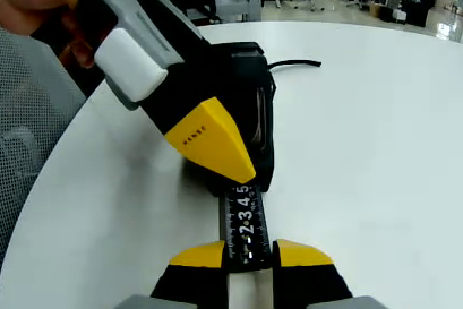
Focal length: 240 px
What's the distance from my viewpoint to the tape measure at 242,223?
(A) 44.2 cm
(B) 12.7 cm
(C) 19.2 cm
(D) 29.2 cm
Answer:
B
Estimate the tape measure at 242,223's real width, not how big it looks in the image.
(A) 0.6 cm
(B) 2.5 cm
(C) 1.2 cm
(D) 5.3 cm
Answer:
B
